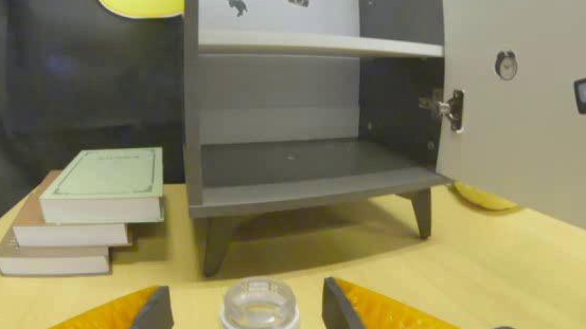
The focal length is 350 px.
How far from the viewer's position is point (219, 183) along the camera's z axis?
45.2cm

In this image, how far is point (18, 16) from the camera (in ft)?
1.79

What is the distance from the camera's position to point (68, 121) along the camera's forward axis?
68.3 centimetres

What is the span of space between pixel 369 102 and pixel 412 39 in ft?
0.65

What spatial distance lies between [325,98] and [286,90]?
0.09 meters

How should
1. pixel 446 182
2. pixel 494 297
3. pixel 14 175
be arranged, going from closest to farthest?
pixel 494 297
pixel 446 182
pixel 14 175

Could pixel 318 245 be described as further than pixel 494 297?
Yes

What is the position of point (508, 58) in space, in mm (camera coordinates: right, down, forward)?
(274, -135, 340)

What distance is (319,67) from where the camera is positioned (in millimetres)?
677

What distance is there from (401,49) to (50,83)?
76.3 centimetres

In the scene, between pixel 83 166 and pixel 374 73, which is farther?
pixel 374 73

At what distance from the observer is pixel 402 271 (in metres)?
0.47

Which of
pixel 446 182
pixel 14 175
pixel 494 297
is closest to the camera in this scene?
pixel 494 297

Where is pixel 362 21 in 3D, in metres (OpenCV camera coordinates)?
(0.163, -0.346, 0.667)

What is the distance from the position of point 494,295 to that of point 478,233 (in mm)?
203

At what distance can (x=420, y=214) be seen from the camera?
0.56 meters

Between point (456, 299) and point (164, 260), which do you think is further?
point (164, 260)

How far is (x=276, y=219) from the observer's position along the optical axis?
63.0 cm

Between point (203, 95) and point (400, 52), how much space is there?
374 millimetres

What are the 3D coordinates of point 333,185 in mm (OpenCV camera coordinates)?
(54, 33, 451)

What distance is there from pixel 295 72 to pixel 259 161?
0.24 metres

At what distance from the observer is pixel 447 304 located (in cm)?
39.0

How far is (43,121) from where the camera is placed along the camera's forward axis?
65.7 centimetres
